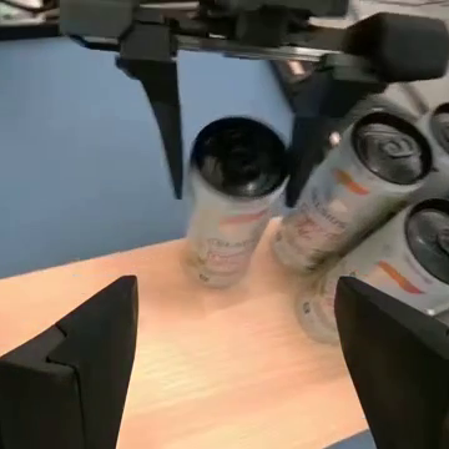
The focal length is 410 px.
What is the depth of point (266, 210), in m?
0.225
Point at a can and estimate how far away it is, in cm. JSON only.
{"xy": [230, 213], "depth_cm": 22.1}
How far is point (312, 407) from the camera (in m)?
0.299
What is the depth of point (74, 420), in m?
0.062
